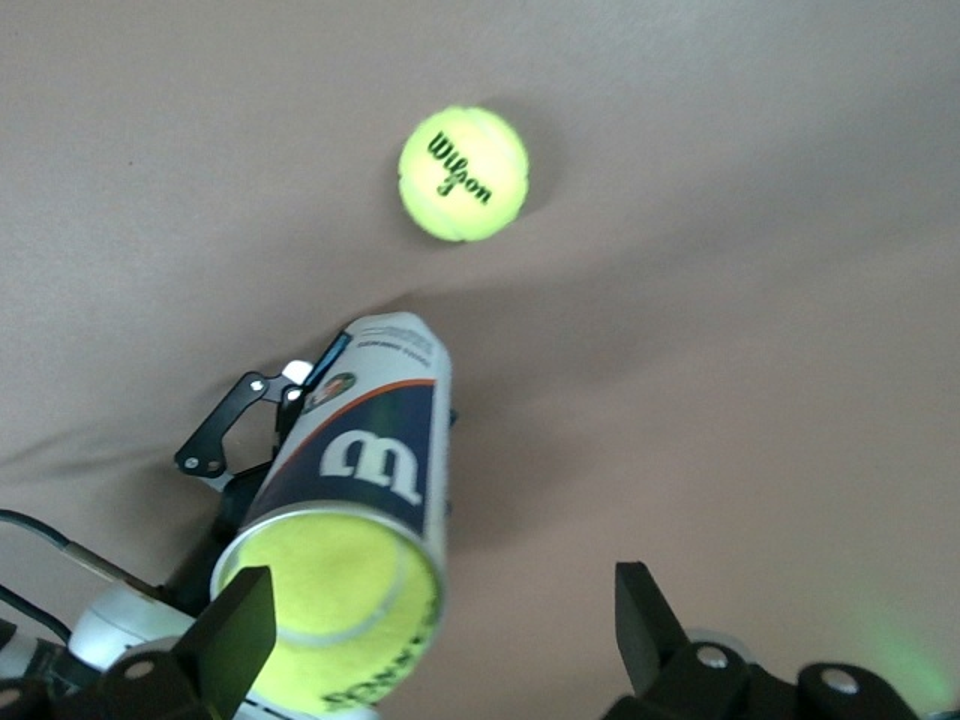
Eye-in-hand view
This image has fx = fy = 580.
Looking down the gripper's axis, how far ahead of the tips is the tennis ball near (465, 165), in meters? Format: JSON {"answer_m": 0.138}
